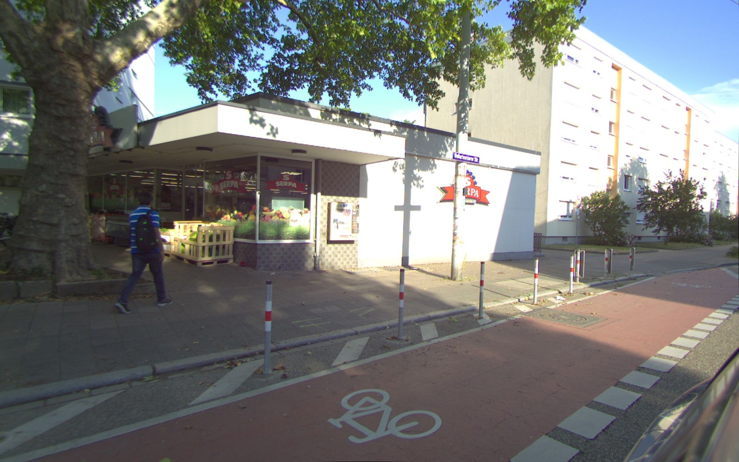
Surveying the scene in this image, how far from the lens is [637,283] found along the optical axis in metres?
11.0

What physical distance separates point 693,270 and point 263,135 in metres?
17.6

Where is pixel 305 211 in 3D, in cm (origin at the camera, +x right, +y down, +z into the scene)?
(-158, -39, 1028)

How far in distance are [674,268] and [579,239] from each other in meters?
13.9

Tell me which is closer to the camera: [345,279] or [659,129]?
[345,279]

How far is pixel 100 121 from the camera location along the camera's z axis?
10.0m

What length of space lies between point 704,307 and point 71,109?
39.4ft

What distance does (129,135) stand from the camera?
9.24 metres

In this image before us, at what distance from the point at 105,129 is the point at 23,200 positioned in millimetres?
4409

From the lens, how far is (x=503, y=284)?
960 centimetres

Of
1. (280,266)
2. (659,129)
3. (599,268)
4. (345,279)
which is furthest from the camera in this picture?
(659,129)

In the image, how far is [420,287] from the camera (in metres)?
8.78

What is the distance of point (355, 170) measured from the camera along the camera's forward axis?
1113 cm

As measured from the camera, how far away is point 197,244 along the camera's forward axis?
9369mm

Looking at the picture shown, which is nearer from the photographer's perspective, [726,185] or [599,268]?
[599,268]

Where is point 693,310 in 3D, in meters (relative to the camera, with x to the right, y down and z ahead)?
(6.39, 1.55, 7.41)

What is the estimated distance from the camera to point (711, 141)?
46437mm

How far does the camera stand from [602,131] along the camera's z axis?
3052cm

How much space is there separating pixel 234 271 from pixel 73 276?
10.7 feet

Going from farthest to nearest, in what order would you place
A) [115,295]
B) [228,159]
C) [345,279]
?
[228,159] → [345,279] → [115,295]

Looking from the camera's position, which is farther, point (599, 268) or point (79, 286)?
point (599, 268)

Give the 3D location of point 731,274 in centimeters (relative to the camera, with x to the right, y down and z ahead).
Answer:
(1340, 169, 1395)

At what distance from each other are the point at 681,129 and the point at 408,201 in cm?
4399
